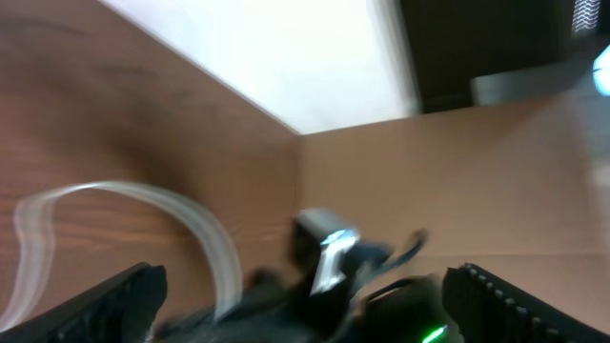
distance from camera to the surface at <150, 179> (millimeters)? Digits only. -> 491
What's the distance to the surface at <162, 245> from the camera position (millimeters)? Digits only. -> 499
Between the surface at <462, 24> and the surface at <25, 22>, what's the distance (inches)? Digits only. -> 26
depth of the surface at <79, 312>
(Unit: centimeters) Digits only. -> 6
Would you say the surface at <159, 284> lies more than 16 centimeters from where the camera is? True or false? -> false
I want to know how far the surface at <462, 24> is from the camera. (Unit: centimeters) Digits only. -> 58
